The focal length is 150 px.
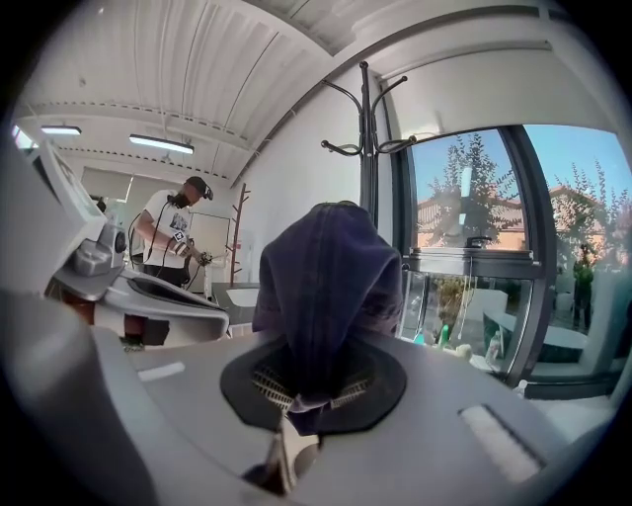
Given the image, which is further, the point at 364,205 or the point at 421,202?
the point at 421,202

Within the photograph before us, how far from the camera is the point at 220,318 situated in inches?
4.18

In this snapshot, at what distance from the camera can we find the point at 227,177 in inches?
134.53

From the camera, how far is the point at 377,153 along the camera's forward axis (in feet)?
1.188

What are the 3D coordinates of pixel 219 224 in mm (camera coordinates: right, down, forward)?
(-2390, -626, 3217)

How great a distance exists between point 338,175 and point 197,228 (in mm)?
3647

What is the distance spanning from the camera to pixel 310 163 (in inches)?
39.75

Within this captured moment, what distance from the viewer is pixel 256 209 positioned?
174.1cm

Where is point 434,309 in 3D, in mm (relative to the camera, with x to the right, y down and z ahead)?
(677, 344, 702)

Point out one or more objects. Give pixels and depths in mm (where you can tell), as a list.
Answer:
- stand (369, 168): 358 mm
- cap (199, 186)

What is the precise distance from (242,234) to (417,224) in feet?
5.790

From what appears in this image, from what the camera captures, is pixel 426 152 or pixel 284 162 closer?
pixel 426 152

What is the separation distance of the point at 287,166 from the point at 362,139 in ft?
3.586

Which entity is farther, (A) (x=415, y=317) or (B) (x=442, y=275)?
(A) (x=415, y=317)

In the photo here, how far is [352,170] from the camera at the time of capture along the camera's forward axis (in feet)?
2.357

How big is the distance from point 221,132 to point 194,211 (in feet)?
6.867

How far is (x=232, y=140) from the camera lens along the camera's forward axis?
194.9 cm

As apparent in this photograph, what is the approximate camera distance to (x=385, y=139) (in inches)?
29.29
